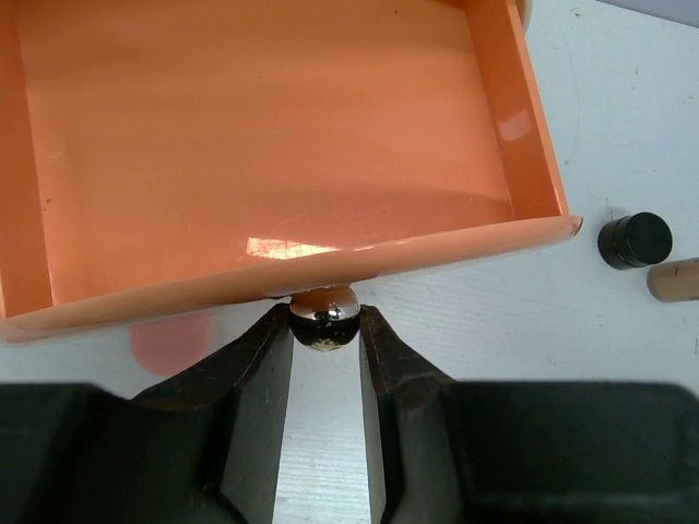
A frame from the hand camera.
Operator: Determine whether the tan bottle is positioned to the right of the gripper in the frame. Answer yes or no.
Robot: yes
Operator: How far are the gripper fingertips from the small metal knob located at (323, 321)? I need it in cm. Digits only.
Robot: 1.8
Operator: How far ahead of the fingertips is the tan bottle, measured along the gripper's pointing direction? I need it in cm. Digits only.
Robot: 14.0
